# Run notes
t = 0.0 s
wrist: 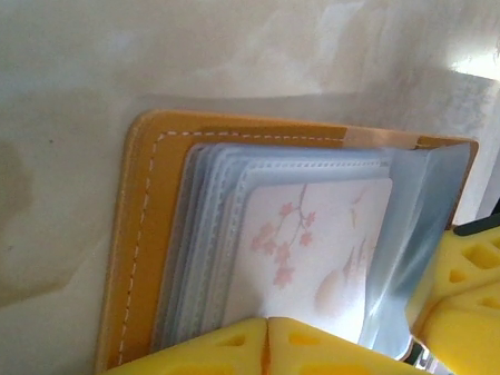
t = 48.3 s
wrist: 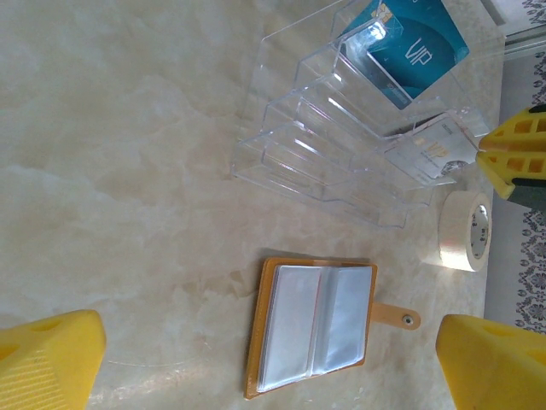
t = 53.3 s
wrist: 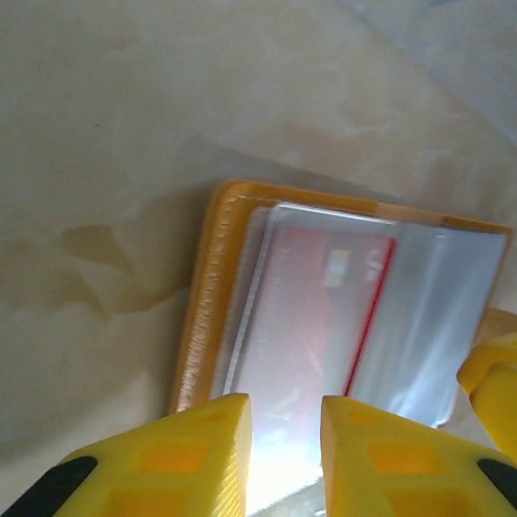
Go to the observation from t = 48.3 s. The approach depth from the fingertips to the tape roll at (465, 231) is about 323 millimeters.
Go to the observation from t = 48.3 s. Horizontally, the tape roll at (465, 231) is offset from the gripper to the right.
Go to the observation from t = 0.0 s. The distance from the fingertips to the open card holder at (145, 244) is 38 millimeters.
